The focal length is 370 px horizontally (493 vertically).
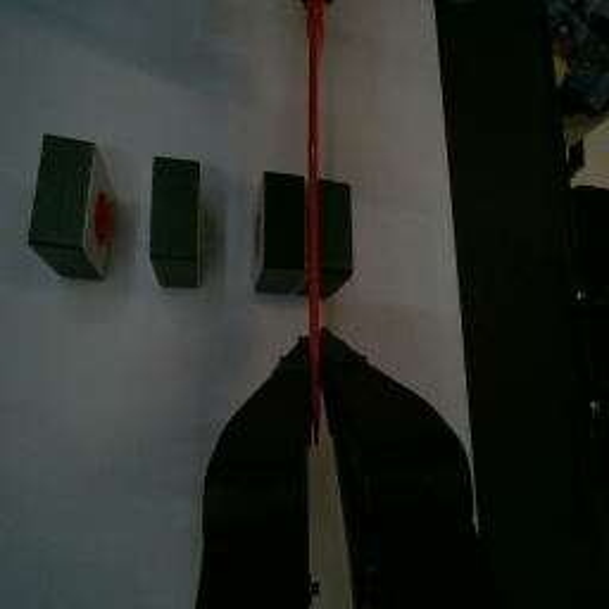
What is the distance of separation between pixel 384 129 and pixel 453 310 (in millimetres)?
93

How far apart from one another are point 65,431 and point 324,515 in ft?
0.41

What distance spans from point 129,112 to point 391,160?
0.15 metres

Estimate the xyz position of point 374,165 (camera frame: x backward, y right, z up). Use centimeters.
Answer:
(-22.0, 4.2, 6.6)

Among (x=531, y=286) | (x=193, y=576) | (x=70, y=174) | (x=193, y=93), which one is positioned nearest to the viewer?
(x=70, y=174)

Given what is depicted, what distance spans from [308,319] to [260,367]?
32mm

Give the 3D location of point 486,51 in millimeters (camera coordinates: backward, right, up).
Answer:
(-254, 127, 136)

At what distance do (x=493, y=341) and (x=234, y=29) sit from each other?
20.8 centimetres

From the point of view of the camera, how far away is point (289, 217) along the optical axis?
0.16 m

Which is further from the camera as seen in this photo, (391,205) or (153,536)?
(391,205)

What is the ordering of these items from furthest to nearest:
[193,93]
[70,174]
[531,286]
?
[531,286] → [193,93] → [70,174]

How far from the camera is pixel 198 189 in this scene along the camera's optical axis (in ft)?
0.51

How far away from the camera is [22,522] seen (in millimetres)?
155

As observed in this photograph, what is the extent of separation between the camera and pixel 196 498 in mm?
172

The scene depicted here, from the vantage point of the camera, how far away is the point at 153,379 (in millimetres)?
175

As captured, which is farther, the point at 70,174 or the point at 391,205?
the point at 391,205

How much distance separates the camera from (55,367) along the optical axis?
0.17 metres

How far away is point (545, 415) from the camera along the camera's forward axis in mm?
225

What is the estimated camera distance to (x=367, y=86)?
0.23 m

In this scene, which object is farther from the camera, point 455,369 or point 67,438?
point 455,369

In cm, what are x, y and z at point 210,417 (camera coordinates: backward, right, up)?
(-17.9, -4.6, -3.9)

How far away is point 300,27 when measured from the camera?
0.22 m

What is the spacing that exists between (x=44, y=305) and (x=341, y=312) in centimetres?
14.5
